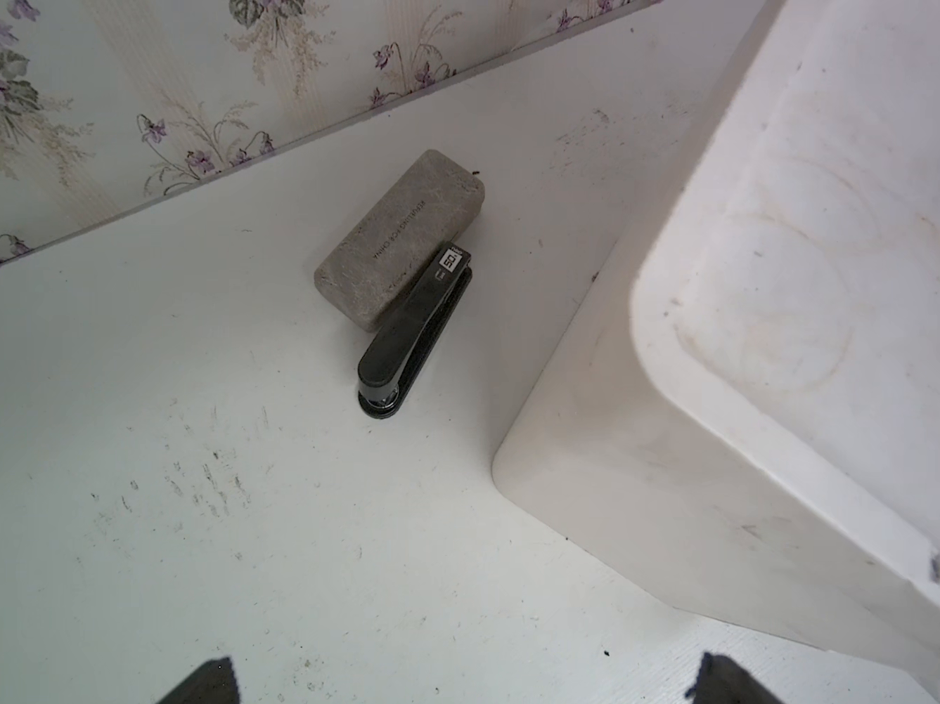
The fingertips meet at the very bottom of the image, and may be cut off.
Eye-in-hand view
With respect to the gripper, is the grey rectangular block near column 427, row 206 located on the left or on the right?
Left.

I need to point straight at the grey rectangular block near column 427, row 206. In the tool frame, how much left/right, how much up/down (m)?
0.035 meters to the left / 0.055 meters up.

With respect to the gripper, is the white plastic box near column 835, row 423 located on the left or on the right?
Right.

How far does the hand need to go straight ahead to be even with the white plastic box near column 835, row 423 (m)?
Approximately 0.054 meters.

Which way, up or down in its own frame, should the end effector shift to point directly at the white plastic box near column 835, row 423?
Up.

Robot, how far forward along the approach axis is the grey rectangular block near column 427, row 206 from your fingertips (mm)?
Approximately 381 millimeters.

